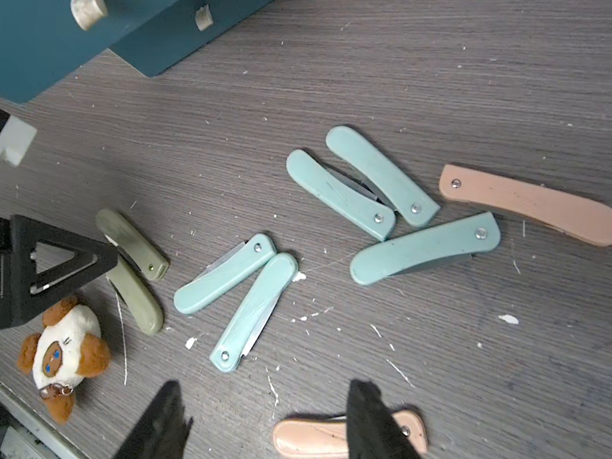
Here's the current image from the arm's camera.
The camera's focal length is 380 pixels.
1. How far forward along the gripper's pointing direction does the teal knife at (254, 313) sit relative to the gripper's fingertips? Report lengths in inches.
6.2 in
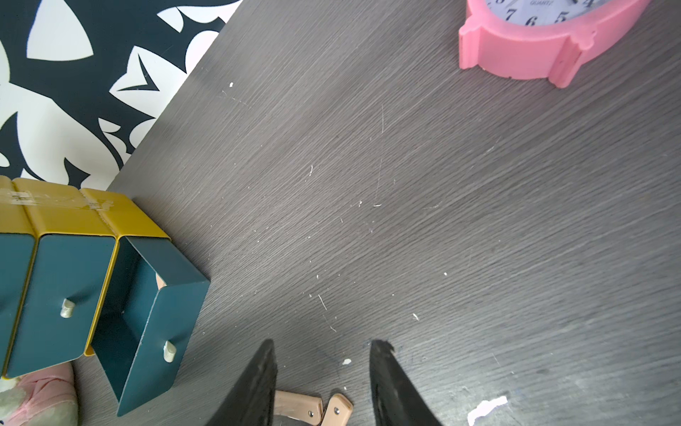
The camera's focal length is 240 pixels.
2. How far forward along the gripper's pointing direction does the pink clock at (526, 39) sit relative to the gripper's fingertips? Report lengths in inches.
4.9 in
